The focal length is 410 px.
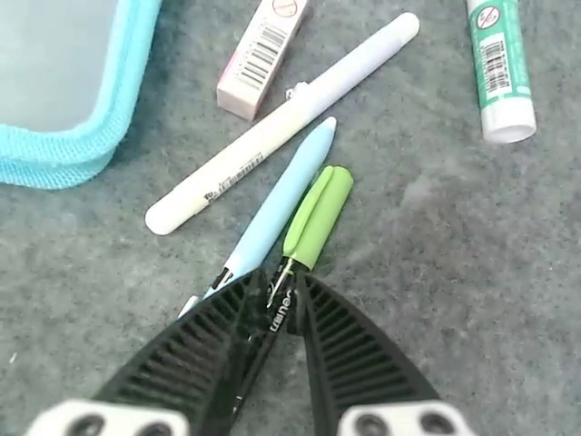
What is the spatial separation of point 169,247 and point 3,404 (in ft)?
0.231

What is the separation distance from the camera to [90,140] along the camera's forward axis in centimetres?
13.1

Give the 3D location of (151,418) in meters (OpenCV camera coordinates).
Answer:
(-0.025, 0.034, 0.070)

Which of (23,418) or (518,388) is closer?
(23,418)

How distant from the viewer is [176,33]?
0.166m

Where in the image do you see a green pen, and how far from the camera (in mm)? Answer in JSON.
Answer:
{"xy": [314, 219], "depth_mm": 150}

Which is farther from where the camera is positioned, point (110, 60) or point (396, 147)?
point (396, 147)

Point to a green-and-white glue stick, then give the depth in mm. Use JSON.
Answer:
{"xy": [497, 67], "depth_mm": 175}

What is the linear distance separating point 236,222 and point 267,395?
0.062 metres

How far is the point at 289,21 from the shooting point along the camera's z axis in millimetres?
167

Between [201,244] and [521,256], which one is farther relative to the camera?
[521,256]

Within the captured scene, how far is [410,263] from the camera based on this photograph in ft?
0.532

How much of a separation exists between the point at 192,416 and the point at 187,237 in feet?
0.269

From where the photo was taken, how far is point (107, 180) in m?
0.149

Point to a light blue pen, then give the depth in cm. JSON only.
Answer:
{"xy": [278, 205], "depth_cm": 15.2}

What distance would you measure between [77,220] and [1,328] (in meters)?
0.042

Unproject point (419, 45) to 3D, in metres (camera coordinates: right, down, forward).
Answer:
(0.055, -0.078, 0.187)

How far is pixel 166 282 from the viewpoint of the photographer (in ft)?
0.475

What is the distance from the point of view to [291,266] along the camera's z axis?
146 millimetres

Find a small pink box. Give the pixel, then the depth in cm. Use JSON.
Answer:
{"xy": [262, 56], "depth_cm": 16.2}

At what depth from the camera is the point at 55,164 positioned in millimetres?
126
